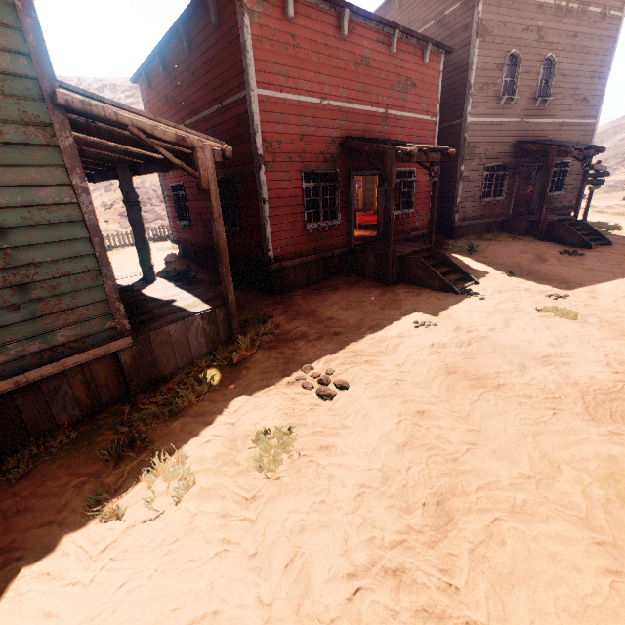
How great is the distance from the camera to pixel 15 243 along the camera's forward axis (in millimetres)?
3570

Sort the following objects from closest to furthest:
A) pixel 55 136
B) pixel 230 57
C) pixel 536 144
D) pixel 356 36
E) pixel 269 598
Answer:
1. pixel 269 598
2. pixel 55 136
3. pixel 230 57
4. pixel 356 36
5. pixel 536 144

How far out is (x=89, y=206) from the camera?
158 inches

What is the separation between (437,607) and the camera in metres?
2.31

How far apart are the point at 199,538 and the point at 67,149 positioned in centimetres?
455

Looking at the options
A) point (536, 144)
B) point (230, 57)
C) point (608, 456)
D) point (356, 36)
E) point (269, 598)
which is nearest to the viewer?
point (269, 598)

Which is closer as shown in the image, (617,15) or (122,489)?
(122,489)

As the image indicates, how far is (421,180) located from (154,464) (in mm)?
12394

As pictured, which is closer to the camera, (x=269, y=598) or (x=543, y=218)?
(x=269, y=598)

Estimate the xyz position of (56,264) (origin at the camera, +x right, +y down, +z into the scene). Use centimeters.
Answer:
(-320, -60, 390)

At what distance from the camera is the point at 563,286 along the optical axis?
8406 millimetres

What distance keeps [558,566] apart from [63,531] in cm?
440

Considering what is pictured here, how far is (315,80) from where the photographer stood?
805 cm

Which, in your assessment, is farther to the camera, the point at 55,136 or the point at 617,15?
the point at 617,15

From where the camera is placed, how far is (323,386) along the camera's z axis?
4848mm

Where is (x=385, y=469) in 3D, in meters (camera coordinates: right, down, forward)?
(0.80, 1.72, 3.43)

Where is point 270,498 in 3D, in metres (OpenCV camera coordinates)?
(-0.43, 1.93, 3.24)

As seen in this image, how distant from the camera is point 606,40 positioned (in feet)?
44.9

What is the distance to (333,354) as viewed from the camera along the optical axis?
5.71 metres

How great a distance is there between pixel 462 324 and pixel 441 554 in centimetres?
477

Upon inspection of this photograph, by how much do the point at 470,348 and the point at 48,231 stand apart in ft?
21.4

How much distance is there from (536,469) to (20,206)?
20.9 ft

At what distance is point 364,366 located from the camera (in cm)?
531
